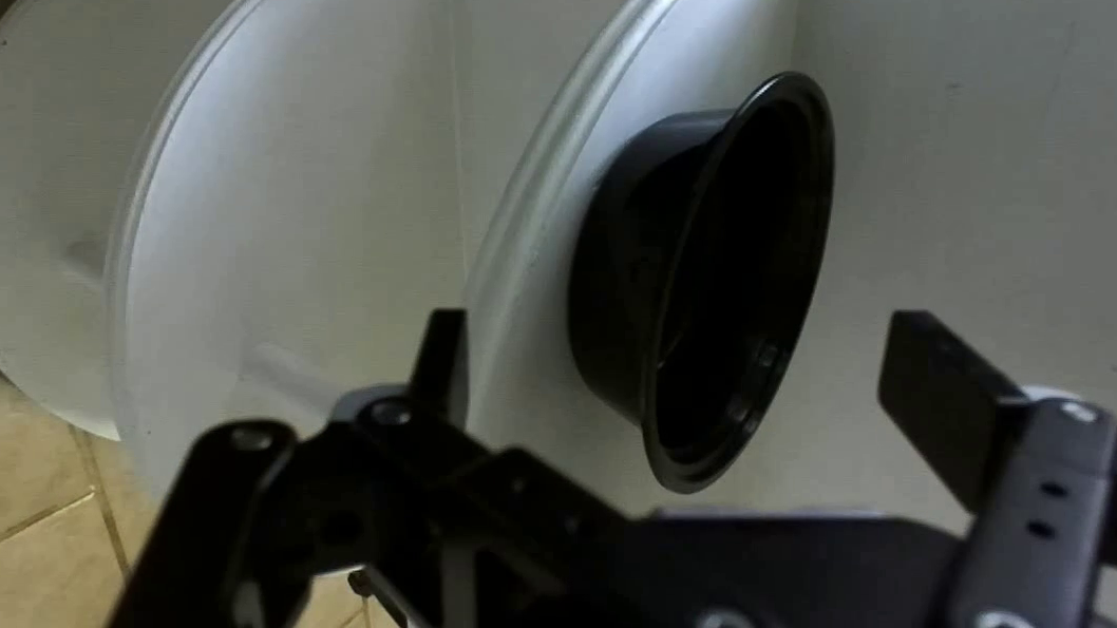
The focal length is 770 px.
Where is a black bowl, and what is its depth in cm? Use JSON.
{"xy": [731, 309], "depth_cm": 39.9}
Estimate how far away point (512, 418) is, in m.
0.302
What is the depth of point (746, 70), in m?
0.391
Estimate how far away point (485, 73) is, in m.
0.579
